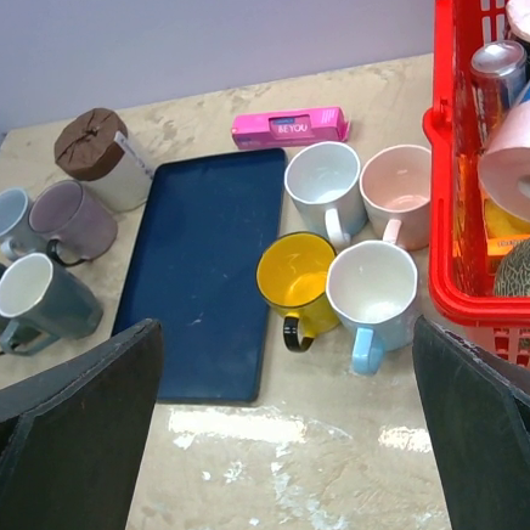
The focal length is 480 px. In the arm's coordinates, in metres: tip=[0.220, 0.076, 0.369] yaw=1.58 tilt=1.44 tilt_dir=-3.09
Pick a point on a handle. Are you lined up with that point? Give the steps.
Handle: pixel (368, 348)
Going straight down, the gripper lands at: (412, 484)
Gap right in the picture: about -0.013 m
Gap up in the picture: about 0.095 m
Picture right, in the arm's axes = (cos(yaw), sin(yaw)) = (cos(1.58), sin(1.58)) = (-0.009, 1.000)
Picture up, in the arm's axes = (-sin(yaw), cos(yaw)) = (-1.000, -0.009)
Move = gap right * picture right + gap up * picture up = -0.013 * (-0.009, 1.000) + 0.095 * (-1.000, -0.009) = (-0.095, -0.014) m
Goal = tip + move = (0.220, 0.076) + (-0.095, -0.014) = (0.125, 0.062) m
Distance to move = sqrt((-0.095)^2 + (-0.014)^2) = 0.096 m
Lined up (within 0.02 m)? 0.096 >= 0.02, so no
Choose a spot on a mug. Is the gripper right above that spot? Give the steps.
Mug: pixel (293, 266)
Going straight down, the gripper lands at: (412, 484)
Gap right in the picture: about -0.097 m
Gap up in the picture: about 0.225 m
Picture right, in the arm's axes = (cos(yaw), sin(yaw)) = (cos(1.58), sin(1.58)) = (-0.009, 1.000)
Picture up, in the arm's axes = (-sin(yaw), cos(yaw)) = (-1.000, -0.009)
Move = gap right * picture right + gap up * picture up = -0.097 * (-0.009, 1.000) + 0.225 * (-1.000, -0.009) = (-0.224, -0.099) m
Goal = tip + move = (0.220, 0.076) + (-0.224, -0.099) = (-0.004, -0.023) m
Distance to move = sqrt((-0.224)^2 + (-0.099)^2) = 0.245 m
Lined up (within 0.02 m)? 0.245 >= 0.02, so no
